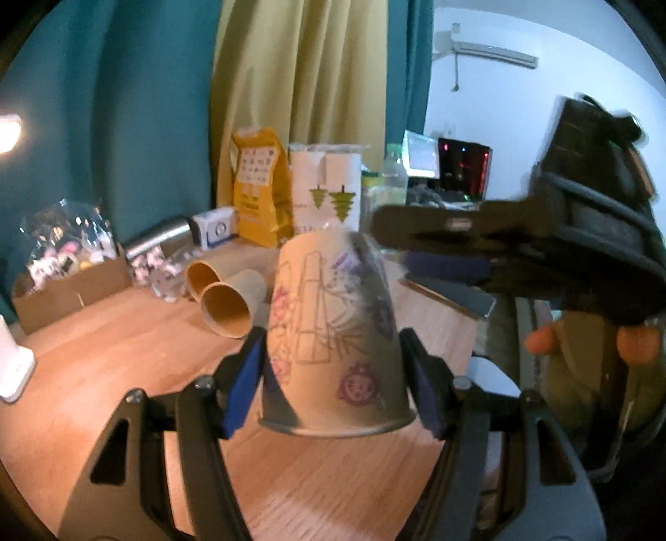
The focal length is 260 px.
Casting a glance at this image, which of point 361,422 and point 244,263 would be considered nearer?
point 361,422

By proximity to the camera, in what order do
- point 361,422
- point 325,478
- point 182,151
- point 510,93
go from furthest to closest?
point 510,93, point 182,151, point 325,478, point 361,422

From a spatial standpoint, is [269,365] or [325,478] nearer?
[269,365]

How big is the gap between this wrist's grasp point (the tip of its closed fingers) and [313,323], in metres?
0.040

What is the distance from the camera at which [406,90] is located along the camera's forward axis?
109.6cm

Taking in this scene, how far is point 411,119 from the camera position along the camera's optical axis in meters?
1.418

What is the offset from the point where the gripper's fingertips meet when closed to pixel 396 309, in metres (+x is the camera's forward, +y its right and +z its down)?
(0.244, 0.100, 0.024)

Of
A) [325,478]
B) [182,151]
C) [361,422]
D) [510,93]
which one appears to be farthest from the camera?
[510,93]

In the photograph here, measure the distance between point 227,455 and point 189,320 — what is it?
21.0 centimetres

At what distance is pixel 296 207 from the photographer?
1.683 ft

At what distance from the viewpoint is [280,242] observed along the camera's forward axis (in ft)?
1.853

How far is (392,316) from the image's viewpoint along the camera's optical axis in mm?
105

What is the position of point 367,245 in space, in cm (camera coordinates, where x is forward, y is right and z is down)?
(11.7, 1.7, -1.2)

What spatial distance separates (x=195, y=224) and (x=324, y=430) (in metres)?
0.535

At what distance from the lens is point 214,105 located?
46.0 centimetres

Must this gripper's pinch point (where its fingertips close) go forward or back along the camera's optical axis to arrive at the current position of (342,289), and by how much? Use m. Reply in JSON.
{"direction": "back", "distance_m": 0.031}

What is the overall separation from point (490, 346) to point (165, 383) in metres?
1.484

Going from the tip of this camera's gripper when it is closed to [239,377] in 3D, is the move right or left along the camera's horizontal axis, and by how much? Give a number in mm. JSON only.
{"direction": "left", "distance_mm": 31}

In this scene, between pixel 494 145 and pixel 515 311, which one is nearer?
pixel 515 311

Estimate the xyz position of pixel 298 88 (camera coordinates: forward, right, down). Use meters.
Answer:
(0.600, -0.095, -0.534)

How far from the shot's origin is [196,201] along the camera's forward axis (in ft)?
1.706

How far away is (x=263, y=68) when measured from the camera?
0.467 m

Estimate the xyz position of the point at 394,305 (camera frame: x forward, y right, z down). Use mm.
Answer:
(384, 99, 53)

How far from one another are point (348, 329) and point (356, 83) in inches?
38.10

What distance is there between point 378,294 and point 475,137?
242.8cm

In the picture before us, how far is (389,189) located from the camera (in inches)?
19.44

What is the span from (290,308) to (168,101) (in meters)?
0.527
